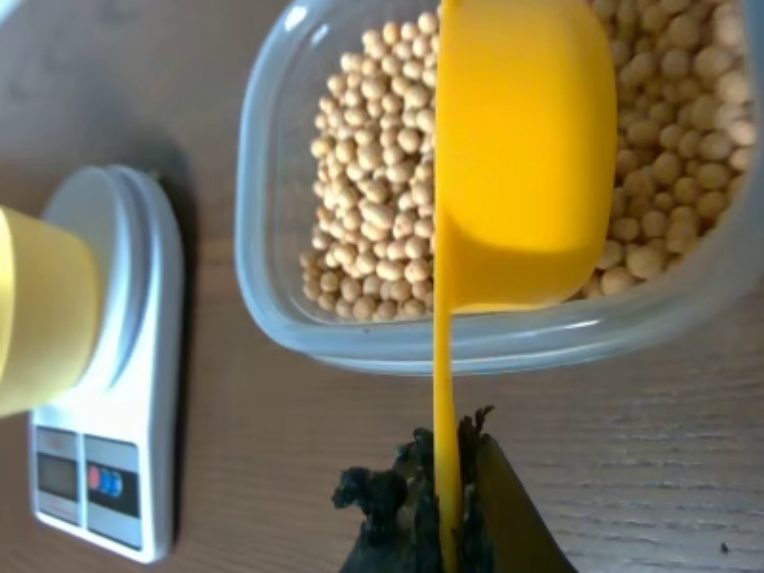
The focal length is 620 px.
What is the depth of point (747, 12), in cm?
11.3
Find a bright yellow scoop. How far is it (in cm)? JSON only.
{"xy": [524, 140], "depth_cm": 10.7}
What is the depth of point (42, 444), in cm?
39.6
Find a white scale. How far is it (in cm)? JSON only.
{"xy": [104, 428], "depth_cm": 34.3}
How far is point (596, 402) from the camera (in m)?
0.195
